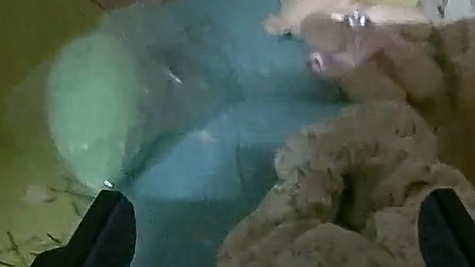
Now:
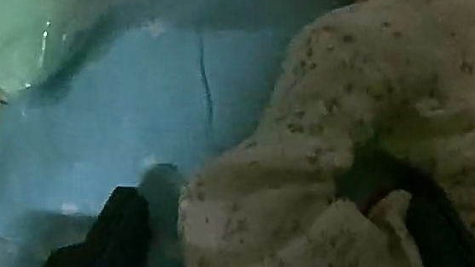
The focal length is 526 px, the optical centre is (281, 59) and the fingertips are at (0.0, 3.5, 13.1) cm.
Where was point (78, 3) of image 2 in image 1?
[143, 118]
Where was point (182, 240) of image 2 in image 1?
out of view
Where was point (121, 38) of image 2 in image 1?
[178, 144]
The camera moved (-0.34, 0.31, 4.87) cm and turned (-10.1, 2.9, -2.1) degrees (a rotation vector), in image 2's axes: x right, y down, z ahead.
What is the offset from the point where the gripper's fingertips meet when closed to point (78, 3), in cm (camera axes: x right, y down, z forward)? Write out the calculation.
Same point in image 1: (143, 118)
Lens distortion: too large to triangulate
Estimated depth ≈ 13.5 cm
Right of the camera ≈ -5.5 cm
Down from the camera ≈ -1.5 cm
From the fingertips = (right, down, depth) - fingertips = (-5.5, -1.5, 13.5) - (0.0, 3.5, 13.1) = (-5.5, -5.0, 0.4) cm
Is that point where the fingertips would close? no
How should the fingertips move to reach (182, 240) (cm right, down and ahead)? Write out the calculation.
Same point in image 1: out of view, so can't triangulate
Estimated depth ≈ 11.1 cm
Right of the camera ≈ -2.2 cm
Down from the camera ≈ 4.0 cm
From the fingertips = (right, down, depth) - fingertips = (-2.2, 4.0, 11.1) - (0.0, 3.5, 13.1) = (-2.2, 0.5, -2.0) cm
Is that point where the fingertips would close? maybe
